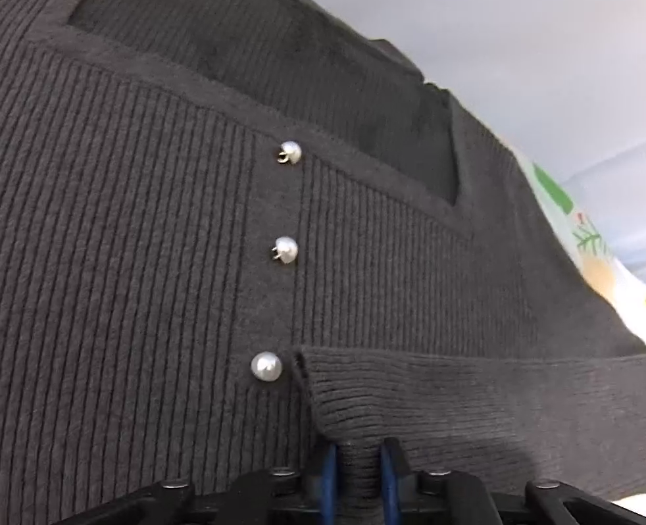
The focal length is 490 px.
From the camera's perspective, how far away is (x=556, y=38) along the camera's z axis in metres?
0.35

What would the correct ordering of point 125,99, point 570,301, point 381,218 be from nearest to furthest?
point 125,99 < point 381,218 < point 570,301

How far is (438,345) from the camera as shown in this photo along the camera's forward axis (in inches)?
8.40

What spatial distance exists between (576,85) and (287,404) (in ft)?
1.29

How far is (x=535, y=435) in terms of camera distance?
21.1 cm

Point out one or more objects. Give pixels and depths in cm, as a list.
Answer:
- dark grey ribbed cardigan (56, 264): 13.0 cm
- cuff (352, 395): 16.0 cm

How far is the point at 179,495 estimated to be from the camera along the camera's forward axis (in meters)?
0.09

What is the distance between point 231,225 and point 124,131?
53 mm

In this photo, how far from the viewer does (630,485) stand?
0.25 meters

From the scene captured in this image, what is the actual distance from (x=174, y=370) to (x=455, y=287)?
5.85 inches

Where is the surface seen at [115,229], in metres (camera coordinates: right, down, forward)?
(-0.065, -0.012, 0.146)

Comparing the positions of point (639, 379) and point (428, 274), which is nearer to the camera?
point (428, 274)

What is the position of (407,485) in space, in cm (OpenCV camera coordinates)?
(1.9, 4.9, 10.0)

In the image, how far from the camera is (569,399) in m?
0.24

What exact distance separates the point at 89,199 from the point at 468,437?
166mm

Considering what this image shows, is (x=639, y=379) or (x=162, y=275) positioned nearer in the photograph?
(x=162, y=275)

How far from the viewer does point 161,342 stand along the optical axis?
0.460ft

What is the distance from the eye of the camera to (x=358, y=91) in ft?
0.84
